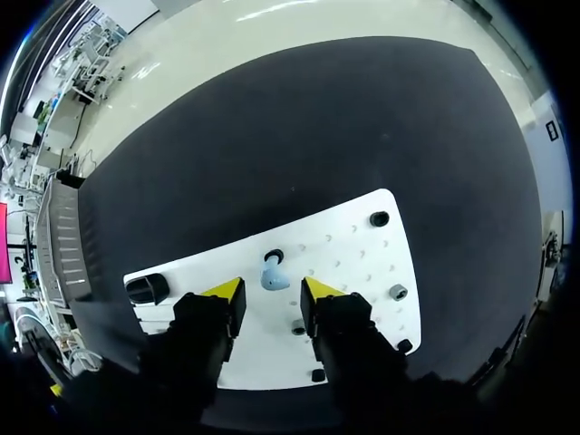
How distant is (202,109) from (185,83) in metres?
0.06

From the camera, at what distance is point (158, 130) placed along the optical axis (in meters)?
0.18

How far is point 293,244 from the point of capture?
13.9 cm

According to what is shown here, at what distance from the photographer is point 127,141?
0.641 feet

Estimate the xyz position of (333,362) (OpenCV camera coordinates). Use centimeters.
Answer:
(2.1, 5.7, 5.4)

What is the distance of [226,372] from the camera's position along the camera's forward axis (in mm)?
140

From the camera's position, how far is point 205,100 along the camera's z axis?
0.570 feet

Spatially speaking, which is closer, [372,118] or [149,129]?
[372,118]

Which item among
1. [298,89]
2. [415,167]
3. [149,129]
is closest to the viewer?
[415,167]

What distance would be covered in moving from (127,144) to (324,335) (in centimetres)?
30.4

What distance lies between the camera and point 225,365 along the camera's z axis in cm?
14.0

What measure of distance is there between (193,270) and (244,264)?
0.164ft

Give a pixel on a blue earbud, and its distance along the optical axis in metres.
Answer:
(273,275), 0.109 metres

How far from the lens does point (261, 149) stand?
0.16m

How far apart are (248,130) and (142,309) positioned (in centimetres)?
23.0

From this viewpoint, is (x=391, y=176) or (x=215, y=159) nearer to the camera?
(x=391, y=176)

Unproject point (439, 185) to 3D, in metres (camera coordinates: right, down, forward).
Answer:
(0.144, -0.024, 0.126)

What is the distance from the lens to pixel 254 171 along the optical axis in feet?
0.51
